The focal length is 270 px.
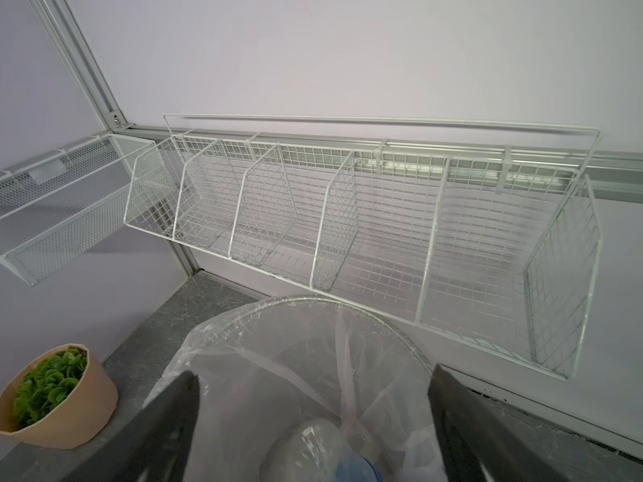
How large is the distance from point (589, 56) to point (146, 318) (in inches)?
36.03

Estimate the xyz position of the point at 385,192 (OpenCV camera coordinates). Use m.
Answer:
(0.087, -0.063, 0.373)

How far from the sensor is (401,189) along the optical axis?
0.359 meters

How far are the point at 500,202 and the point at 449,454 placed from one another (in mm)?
299

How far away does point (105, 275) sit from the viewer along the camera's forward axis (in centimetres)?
61.5

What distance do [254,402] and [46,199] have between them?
0.504 m

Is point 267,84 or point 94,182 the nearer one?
point 267,84

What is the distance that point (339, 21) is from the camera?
0.901ft

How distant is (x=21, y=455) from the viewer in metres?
0.486

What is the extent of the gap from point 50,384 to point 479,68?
28.37 inches

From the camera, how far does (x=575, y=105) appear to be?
236 millimetres

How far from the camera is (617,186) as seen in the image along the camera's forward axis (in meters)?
0.245

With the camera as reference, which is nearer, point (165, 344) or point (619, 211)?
point (619, 211)

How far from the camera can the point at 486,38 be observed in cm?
23.4

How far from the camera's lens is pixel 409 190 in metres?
0.355

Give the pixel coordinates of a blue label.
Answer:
(359, 470)

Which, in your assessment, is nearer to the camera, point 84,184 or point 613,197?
point 613,197

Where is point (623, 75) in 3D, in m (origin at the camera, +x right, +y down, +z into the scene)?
(0.235, -0.121, 0.213)
